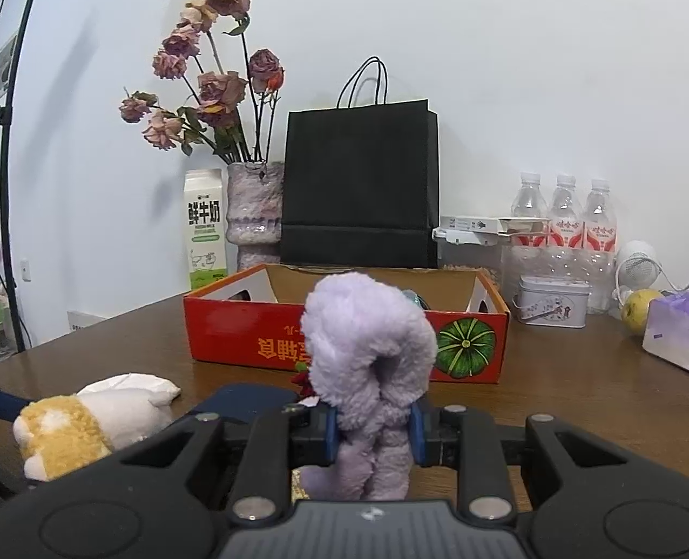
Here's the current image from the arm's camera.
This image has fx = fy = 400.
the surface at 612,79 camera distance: 525 mm
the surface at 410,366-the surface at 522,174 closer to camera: the surface at 410,366
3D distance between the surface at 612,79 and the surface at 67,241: 1542 mm
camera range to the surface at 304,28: 715 mm
